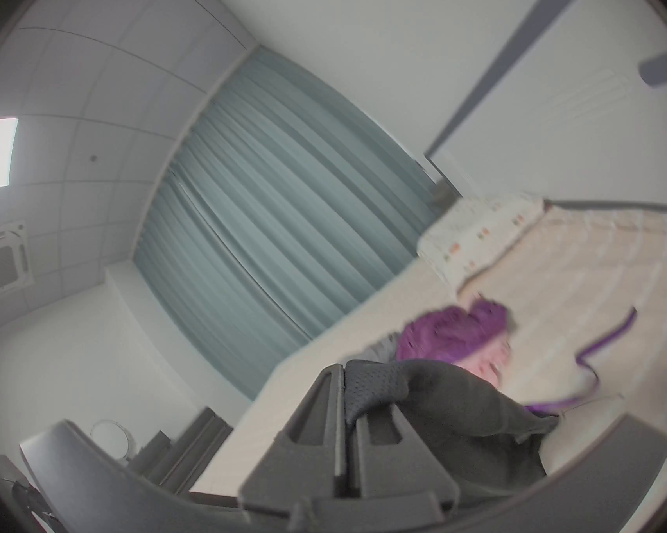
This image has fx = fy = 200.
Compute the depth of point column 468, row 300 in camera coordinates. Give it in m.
About 0.505 m
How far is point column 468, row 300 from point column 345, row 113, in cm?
About 158.6 cm
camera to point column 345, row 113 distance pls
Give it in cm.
About 135.6 cm
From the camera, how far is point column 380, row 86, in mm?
About 814 mm
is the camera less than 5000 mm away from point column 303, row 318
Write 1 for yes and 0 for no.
1
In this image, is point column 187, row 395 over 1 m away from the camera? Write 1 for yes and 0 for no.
1
